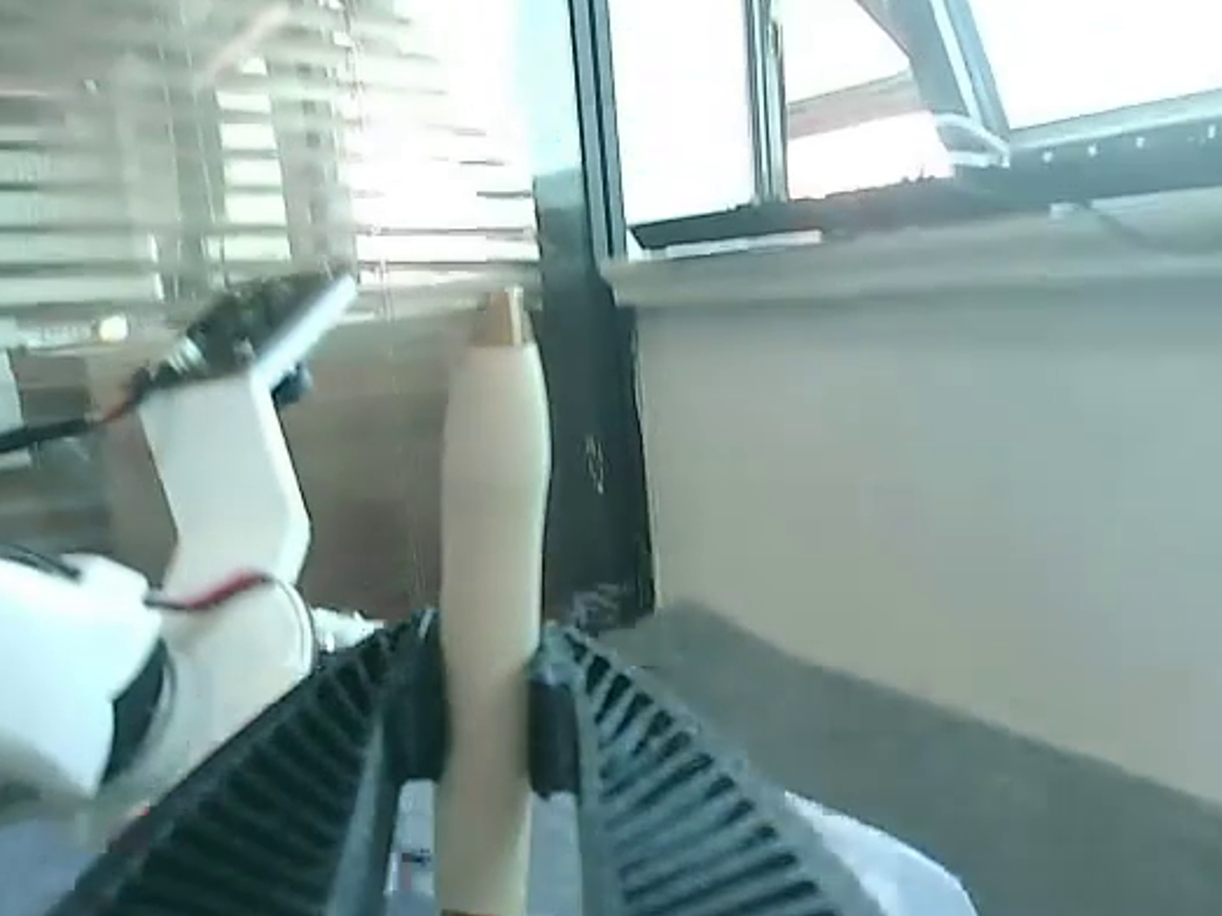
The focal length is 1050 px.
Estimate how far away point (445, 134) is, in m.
0.799
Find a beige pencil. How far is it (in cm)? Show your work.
Location: (484, 583)
Opposite edges: (442, 644), (536, 649)
Apparent size = sqrt((536 - 442)^2 + (649 - 644)^2) = 94 px
True size: about 1.1 cm
Depth = focal length * true size / apparent size = 1050 * 1.1 / 94 = 12.3 cm
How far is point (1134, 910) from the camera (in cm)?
44.5
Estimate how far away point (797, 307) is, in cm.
69.6
